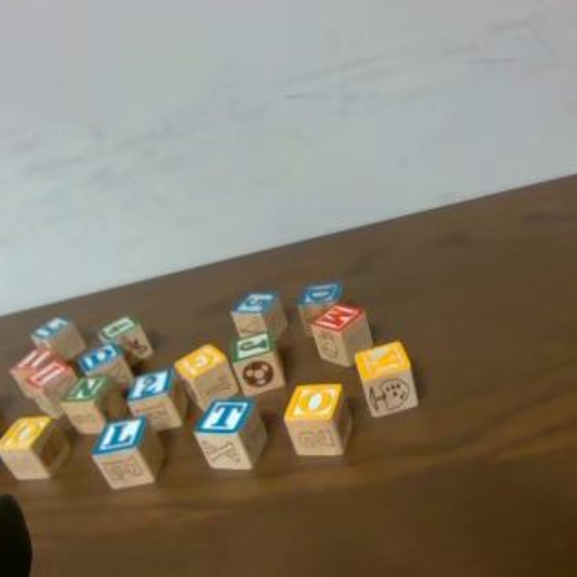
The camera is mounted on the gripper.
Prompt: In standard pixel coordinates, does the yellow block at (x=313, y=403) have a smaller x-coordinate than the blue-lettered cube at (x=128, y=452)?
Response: no

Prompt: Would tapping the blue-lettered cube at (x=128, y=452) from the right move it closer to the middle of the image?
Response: no

